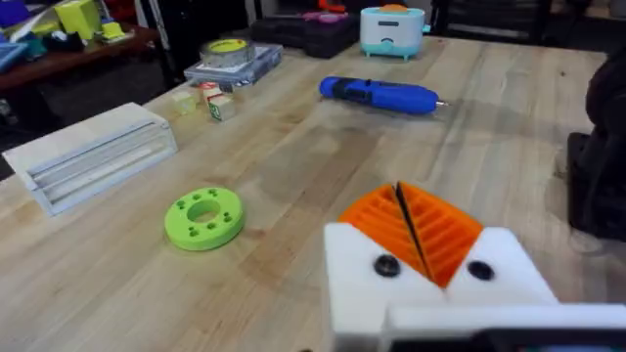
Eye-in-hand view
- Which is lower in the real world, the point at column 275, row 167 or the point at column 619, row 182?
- The point at column 275, row 167 is lower.
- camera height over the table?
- It's 29.1 cm up.
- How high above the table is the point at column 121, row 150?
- Its height is 3.0 cm.
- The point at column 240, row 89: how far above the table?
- It's 2.1 cm up.
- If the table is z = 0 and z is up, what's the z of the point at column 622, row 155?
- Its height is 7.5 cm.
